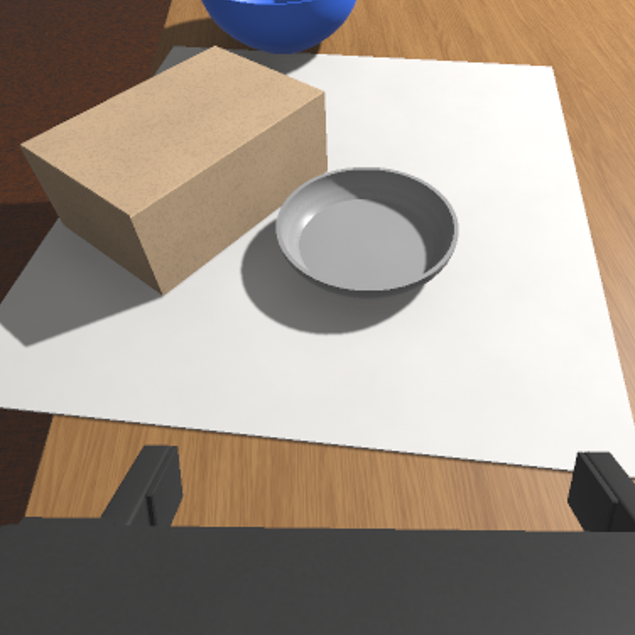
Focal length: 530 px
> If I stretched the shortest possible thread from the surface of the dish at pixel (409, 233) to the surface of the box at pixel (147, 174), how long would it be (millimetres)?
17
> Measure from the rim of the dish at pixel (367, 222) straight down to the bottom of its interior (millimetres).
19
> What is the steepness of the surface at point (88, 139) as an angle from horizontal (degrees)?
0
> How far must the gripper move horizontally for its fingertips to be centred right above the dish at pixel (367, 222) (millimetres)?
225
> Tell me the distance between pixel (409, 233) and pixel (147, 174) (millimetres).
178
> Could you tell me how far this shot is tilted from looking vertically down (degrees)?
39
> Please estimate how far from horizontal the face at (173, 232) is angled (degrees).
90
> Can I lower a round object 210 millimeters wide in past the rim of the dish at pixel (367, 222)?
no
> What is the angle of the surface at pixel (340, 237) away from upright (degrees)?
90
